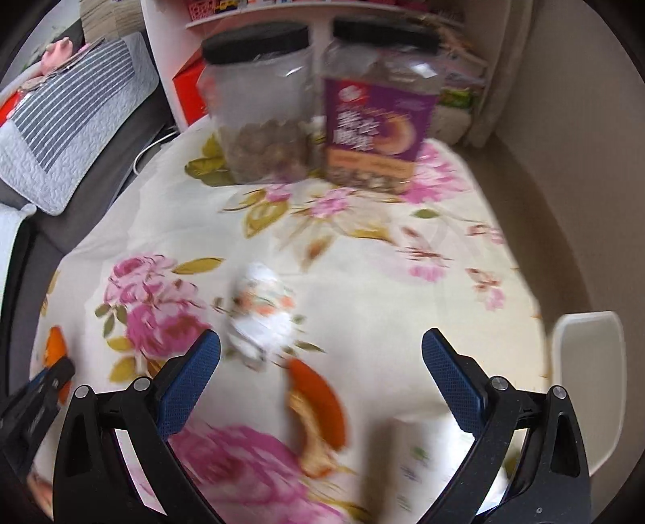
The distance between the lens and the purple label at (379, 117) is 17.1 cm.
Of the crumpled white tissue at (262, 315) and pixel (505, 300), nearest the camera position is the crumpled white tissue at (262, 315).
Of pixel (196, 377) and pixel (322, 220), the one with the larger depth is pixel (322, 220).
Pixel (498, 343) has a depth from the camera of 16.5 cm.
